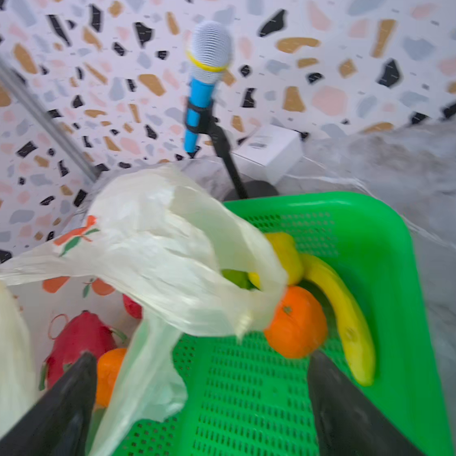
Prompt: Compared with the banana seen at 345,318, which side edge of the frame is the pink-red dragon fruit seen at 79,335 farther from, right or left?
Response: Right.

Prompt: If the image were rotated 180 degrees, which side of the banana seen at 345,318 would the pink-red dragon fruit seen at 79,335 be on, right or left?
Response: Right.

